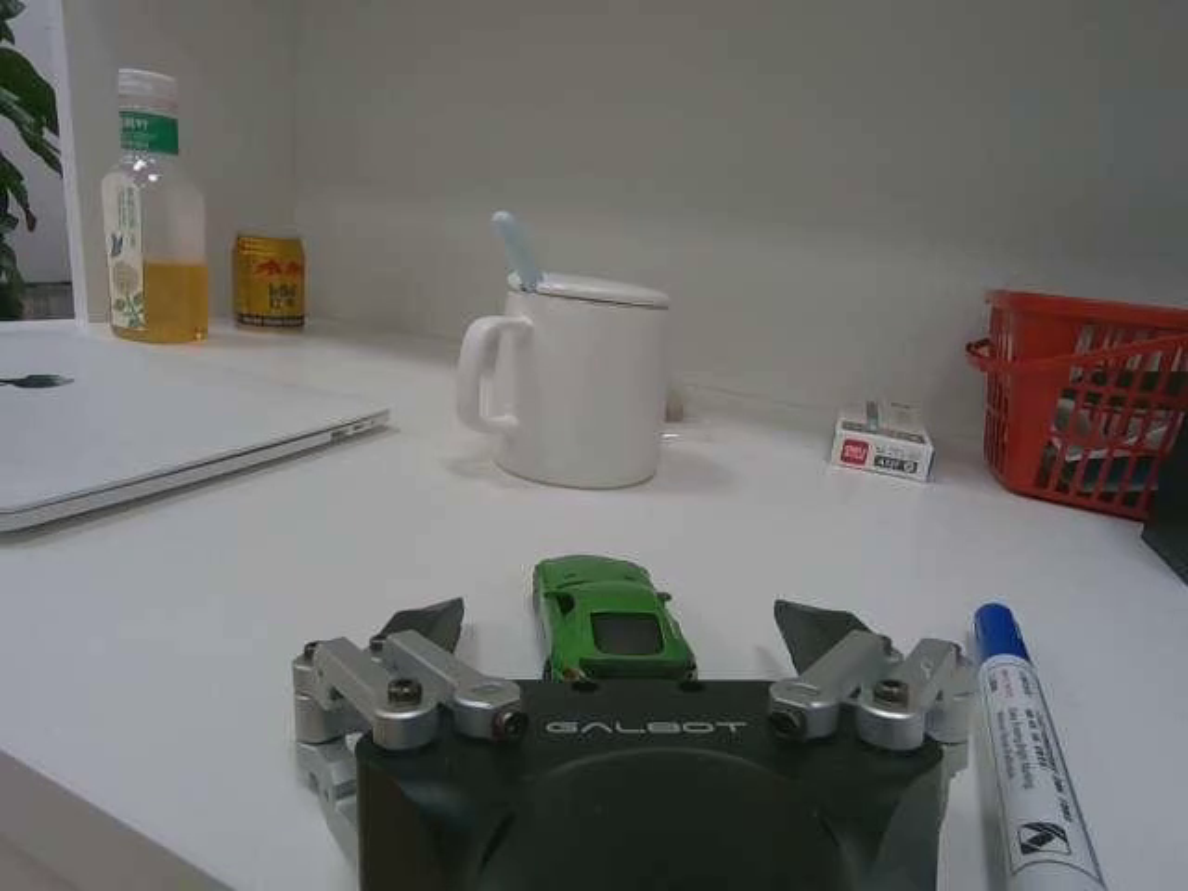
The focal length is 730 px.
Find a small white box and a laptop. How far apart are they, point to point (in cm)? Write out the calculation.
Small white box: at (880, 437), depth ≈ 44.0 cm
Laptop: at (108, 422), depth ≈ 32.9 cm
Gap across the image ≈ 39.8 cm
Depth gap = 44.0 - 32.9 = 11.1 cm
Distance = sqrt(gap across the image^2 + depth gap^2) = sqrt(39.8^2 + 11.1^2) = 41.3 cm
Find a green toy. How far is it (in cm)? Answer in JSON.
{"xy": [607, 622], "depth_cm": 18.9}
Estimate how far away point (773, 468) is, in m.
0.427
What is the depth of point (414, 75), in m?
0.715
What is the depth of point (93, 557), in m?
0.235
